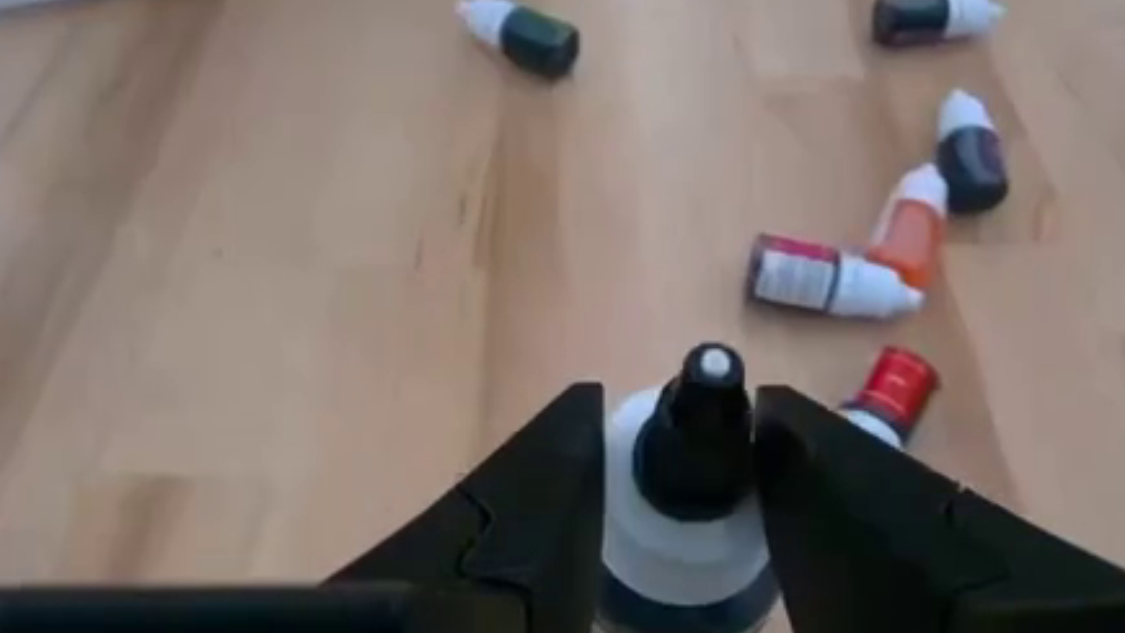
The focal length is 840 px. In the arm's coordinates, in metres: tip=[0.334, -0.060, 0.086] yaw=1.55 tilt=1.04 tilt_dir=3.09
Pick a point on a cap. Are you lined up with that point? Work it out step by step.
Cap: at (696, 453)
Where the gripper would land if it went straight down: (684, 429)
Gap right in the picture ≈ 0.000 m
Gap up in the picture ≈ -0.008 m
Picture right, in the arm's axes = (cos(yaw), sin(yaw)) = (cos(1.55), sin(1.55)) = (0.021, 1.000)
Picture up, in the arm's axes = (-sin(yaw), cos(yaw)) = (-1.000, 0.021)
Move = gap right * picture right + gap up * picture up = 0.000 * (0.021, 1.000) + (-0.008) * (-1.000, 0.021) = (0.008, 0.000) m
Goal = tip + move = (0.334, -0.060) + (0.008, 0.000) = (0.342, -0.060) m
Length of the move = sqrt(0.008^2 + 0.000^2) = 0.008 m
Lined up (within 0.02 m)? 0.008 < 0.02, so yes
